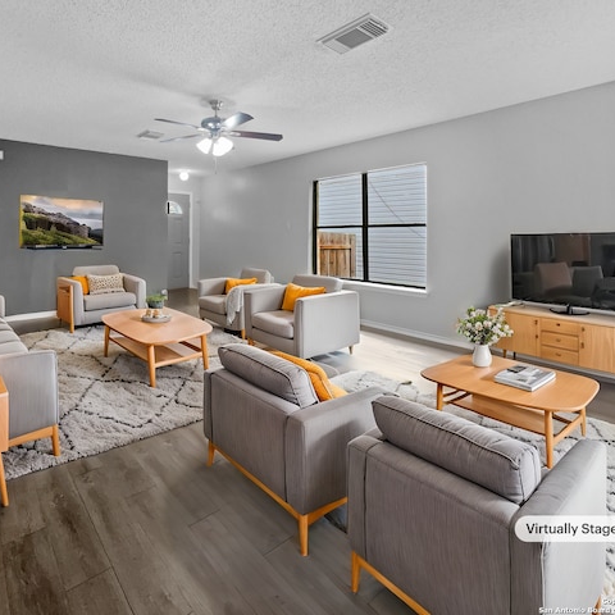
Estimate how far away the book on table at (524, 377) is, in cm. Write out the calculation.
Endpoints: (494, 379), (555, 374)
True size ≈ 39.0 cm
Size in the image = √((555 - 494)² + (379 - 374)²) = 61 px
Focal length ≈ 440 px
Distance from the camera = focal length · true size / size in the image = 440 · 39.0 / 61 = 281.3 cm
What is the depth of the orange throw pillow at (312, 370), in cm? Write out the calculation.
Endpoints: (268, 351), (345, 394)
True size ≈ 42.4 cm
Size in the image = √((345 - 268)² + (394 - 351)²) = 88 px
Distance from the camera = focal length · true size / size in the image = 440 · 42.4 / 88 = 212.0 cm
